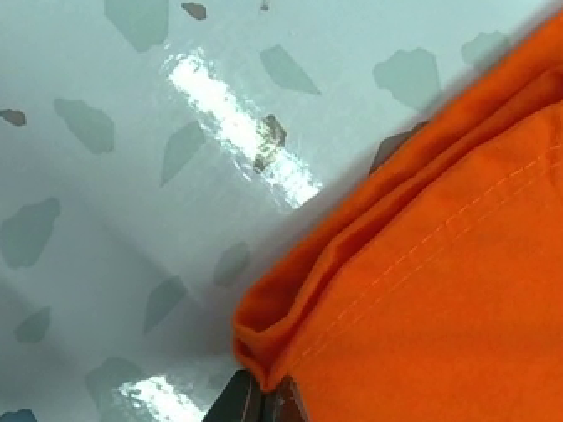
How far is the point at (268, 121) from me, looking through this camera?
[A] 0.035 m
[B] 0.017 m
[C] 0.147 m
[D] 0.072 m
C
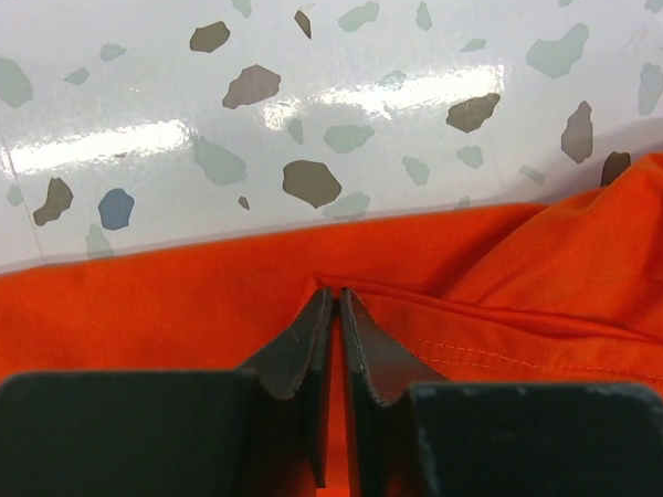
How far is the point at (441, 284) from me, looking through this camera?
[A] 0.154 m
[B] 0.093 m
A
